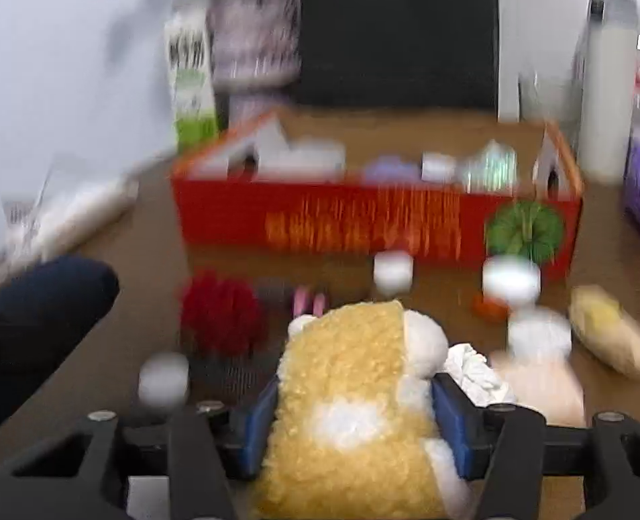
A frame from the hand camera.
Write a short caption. A robot gripper holds a fuzzy plush toy over a cluttered brown table.
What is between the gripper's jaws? a yellow and white plush toy
the white bottle located at (607, 85) vs the point located at (617, 333), which is further away
Reply in plain English. The more distant is the white bottle.
For this image, determine the depth of the point located at (191, 78). Reply in plain English. It's 0.702 meters away.
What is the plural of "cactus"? cacti or cactuses
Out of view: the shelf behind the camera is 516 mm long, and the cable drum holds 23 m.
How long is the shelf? 516 mm
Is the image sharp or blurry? Blurry
I want to know how far the point located at (617, 333) is from the point located at (191, 78). Reply in plain English. Straight line: 0.661 meters.
